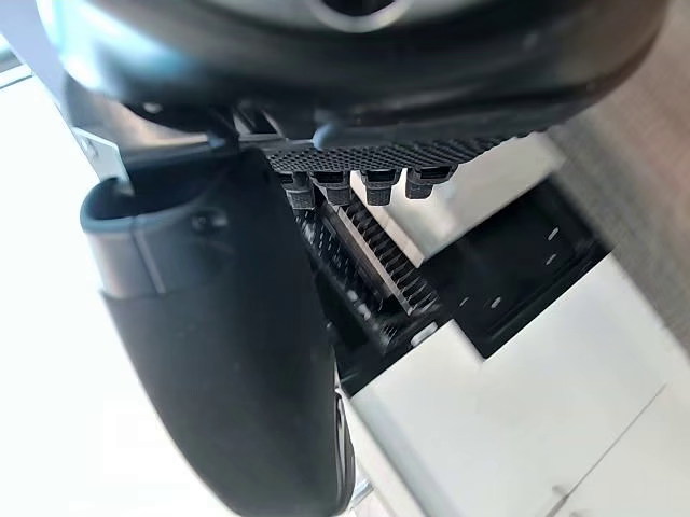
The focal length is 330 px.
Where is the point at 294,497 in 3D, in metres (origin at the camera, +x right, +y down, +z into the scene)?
(-0.012, 0.050, 0.069)

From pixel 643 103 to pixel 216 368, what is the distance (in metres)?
0.792

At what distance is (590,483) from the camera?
585 millimetres

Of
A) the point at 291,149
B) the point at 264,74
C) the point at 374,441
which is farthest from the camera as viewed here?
the point at 374,441

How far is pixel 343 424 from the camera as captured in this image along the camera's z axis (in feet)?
0.279

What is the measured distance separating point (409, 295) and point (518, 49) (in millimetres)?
599

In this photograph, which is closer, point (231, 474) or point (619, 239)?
point (231, 474)

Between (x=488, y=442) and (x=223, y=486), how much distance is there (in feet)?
2.078

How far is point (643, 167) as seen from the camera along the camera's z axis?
61.2 centimetres

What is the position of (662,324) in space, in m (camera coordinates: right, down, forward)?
(0.666, 0.134, 0.695)

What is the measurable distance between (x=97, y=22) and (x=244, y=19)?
0.060 ft

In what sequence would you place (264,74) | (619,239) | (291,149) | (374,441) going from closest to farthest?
(264,74) < (291,149) < (374,441) < (619,239)

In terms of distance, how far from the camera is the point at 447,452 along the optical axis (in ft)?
1.812

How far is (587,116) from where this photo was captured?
2.133 feet

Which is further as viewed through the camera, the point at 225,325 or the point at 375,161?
the point at 375,161

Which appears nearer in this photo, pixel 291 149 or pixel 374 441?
pixel 291 149

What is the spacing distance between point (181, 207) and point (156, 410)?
0.116 feet

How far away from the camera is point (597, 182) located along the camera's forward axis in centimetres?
69.6

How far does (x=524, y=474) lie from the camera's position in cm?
56.7

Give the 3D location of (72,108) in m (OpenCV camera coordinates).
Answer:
(-0.042, -0.023, 0.048)

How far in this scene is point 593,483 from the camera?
1.923ft

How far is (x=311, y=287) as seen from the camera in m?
0.069

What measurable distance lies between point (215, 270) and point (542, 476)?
736mm
